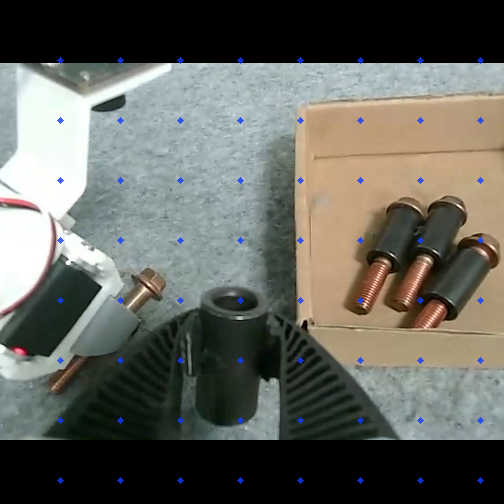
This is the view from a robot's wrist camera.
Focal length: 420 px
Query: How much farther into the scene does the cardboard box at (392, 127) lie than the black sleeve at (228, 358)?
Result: 15.7 cm
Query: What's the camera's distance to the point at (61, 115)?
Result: 13.2 cm
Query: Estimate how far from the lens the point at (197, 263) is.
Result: 24.6 cm
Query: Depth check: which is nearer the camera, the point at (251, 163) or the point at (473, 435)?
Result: The point at (473, 435)
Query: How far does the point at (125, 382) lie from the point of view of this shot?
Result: 9.1 cm
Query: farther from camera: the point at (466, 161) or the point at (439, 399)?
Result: The point at (466, 161)
